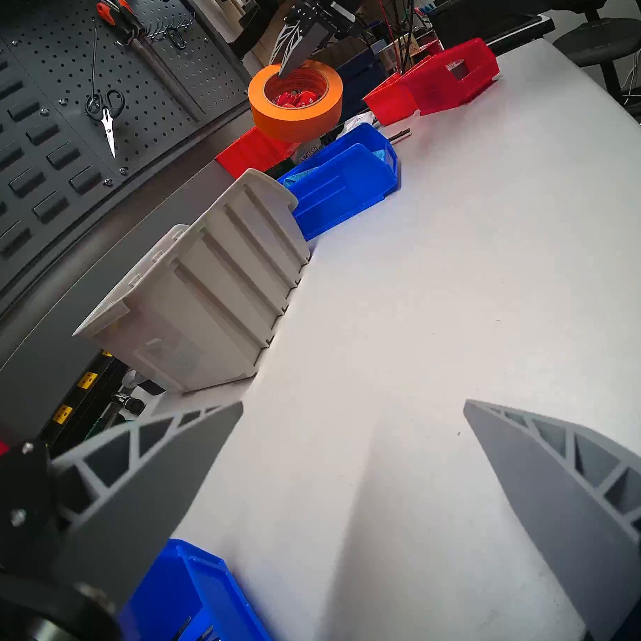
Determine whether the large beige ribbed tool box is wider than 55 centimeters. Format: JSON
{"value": false}

